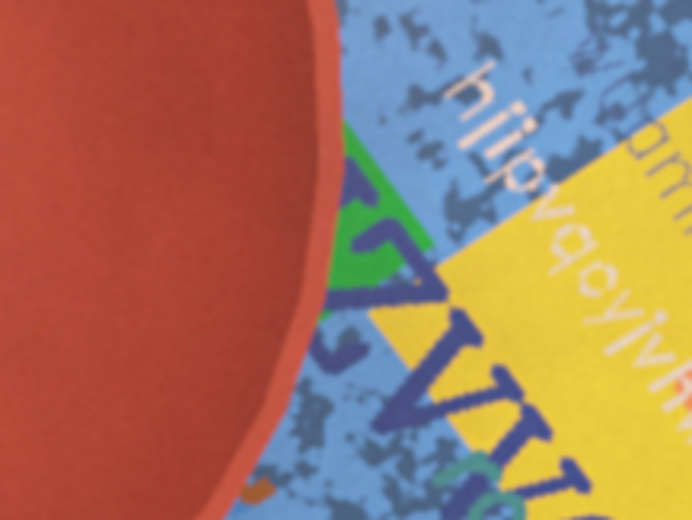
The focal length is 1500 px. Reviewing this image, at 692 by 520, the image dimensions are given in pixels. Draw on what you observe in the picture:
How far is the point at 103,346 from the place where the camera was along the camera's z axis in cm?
22.0

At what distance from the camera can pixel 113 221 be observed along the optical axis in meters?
0.218

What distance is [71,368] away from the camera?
222 millimetres

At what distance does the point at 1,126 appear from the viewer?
0.222 metres

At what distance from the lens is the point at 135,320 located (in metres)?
0.216
